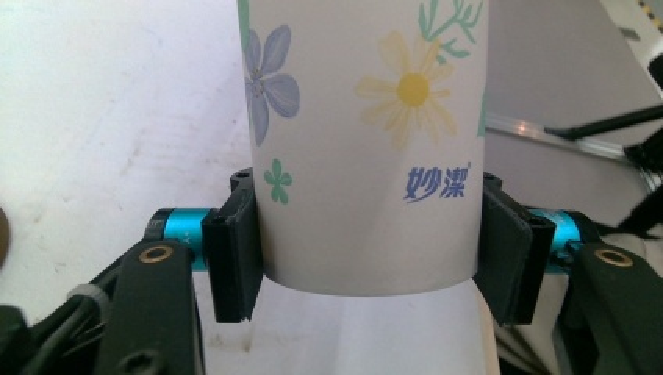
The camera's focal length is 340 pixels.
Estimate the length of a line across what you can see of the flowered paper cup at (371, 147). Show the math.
Real size ≈ 5.5 cm
Opposite edges: (252, 147), (482, 147)
Size in the image = 482 - 252 = 230 px
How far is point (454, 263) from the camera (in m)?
0.081
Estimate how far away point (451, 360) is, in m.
0.201
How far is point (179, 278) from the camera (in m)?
0.063
